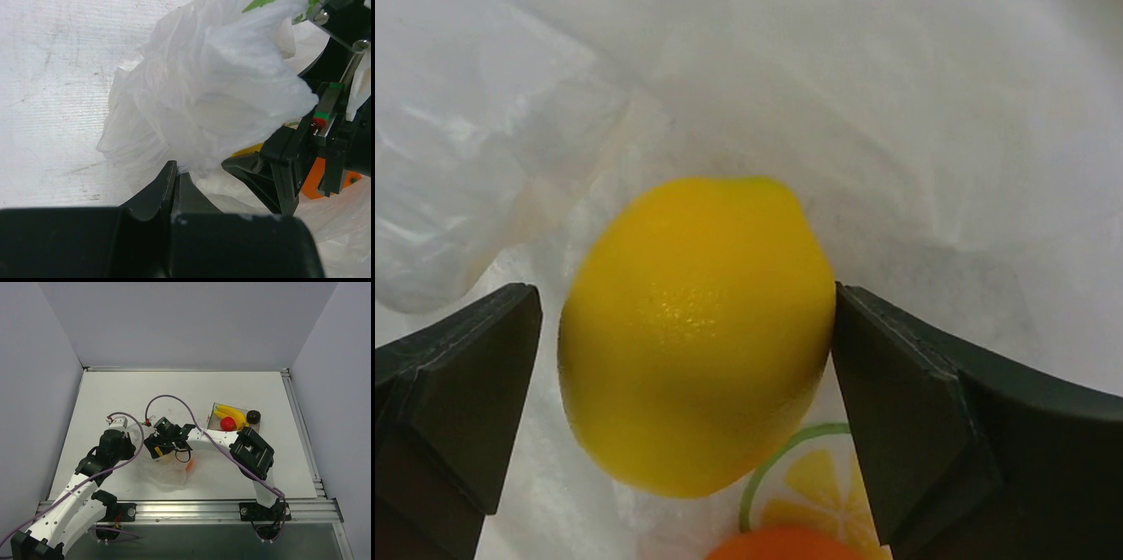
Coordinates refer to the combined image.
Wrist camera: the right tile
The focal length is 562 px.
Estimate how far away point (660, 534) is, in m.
0.20
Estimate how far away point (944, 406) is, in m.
0.08
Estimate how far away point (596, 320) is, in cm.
12.7
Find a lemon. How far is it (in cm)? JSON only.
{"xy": [701, 370], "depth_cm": 12.0}
